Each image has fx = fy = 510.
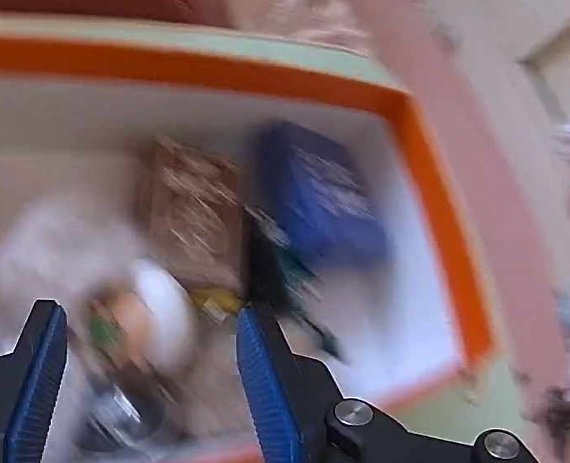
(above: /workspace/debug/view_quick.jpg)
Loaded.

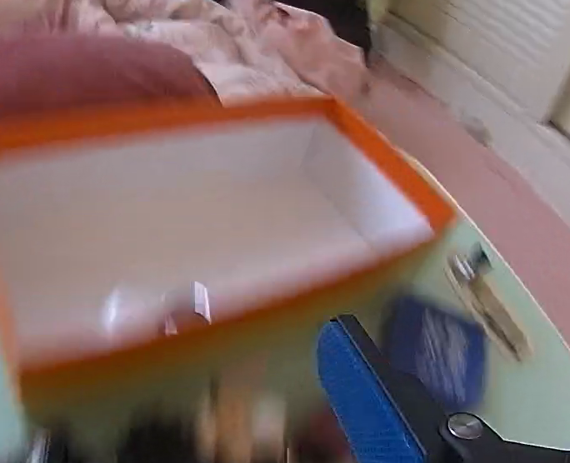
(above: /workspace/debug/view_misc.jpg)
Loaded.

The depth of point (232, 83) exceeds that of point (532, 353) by 22 centimetres.
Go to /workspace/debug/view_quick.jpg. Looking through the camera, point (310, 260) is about 21 centimetres away.
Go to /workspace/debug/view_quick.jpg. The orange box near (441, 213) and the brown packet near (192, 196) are 11 centimetres apart.
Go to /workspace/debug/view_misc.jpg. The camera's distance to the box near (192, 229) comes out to 29 centimetres.
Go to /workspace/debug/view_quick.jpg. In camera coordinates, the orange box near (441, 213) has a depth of 23 centimetres.
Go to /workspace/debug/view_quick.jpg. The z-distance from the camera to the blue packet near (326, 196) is 22 centimetres.
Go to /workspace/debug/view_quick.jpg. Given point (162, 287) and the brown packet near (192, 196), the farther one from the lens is the brown packet near (192, 196).
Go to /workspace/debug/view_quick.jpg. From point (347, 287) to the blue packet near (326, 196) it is 5 centimetres.
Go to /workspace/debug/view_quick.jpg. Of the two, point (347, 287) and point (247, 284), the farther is point (347, 287).
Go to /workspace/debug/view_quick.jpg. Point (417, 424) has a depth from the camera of 27 centimetres.
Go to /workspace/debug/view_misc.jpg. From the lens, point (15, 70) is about 31 centimetres away.
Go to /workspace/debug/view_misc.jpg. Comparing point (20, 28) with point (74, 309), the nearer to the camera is point (74, 309).
